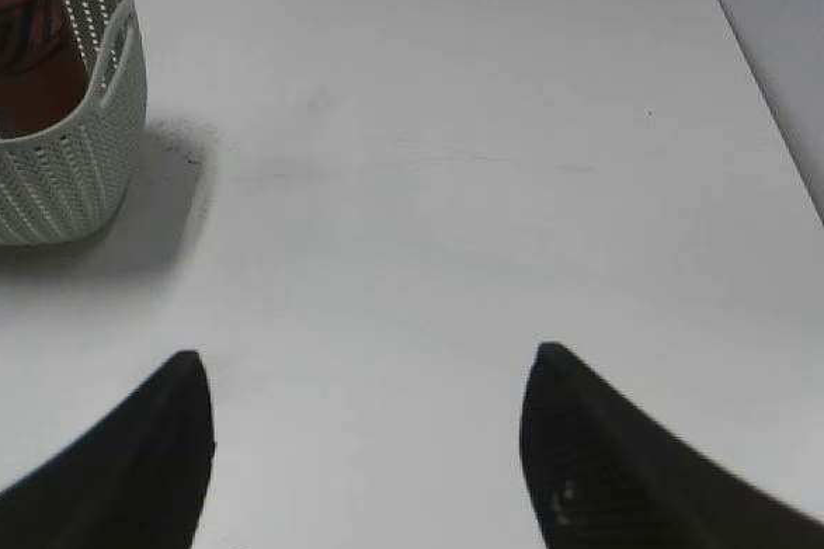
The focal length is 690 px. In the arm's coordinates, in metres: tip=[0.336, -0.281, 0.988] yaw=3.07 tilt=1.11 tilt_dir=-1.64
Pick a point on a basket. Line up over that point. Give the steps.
Basket: at (40, 160)
Going straight down, the gripper lands: below the image
Offset right in the image: about -0.143 m
Offset up in the image: about 0.174 m
Image right, in the arm's axes = (cos(yaw), sin(yaw)) = (cos(3.07), sin(3.07)) = (-0.997, 0.072)
Image up, in the arm's axes = (-sin(yaw), cos(yaw)) = (-0.072, -0.997)
Move = offset right * image right + offset up * image up = -0.143 * (-0.997, 0.072) + 0.174 * (-0.072, -0.997) = (0.130, -0.184) m
Target = tip + move = (0.336, -0.281) + (0.130, -0.184) = (0.466, -0.465) m
Distance to move = sqrt(0.130^2 + (-0.184)^2) = 0.225 m
Already lined up (within 0.02 m)? 0.225 >= 0.02, so no
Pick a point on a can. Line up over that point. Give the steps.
Can: at (14, 48)
Going straight down, the gripper lands: below the image
Offset right in the image: about -0.158 m
Offset up in the image: about 0.223 m
Image right, in the arm's axes = (cos(yaw), sin(yaw)) = (cos(3.07), sin(3.07)) = (-0.997, 0.072)
Image up, in the arm's axes = (-sin(yaw), cos(yaw)) = (-0.072, -0.997)
Move = offset right * image right + offset up * image up = -0.158 * (-0.997, 0.072) + 0.223 * (-0.072, -0.997) = (0.141, -0.234) m
Target = tip + move = (0.336, -0.281) + (0.141, -0.234) = (0.477, -0.515) m
Distance to move = sqrt(0.141^2 + (-0.234)^2) = 0.273 m
Already lined up (within 0.02 m)? 0.273 >= 0.02, so no
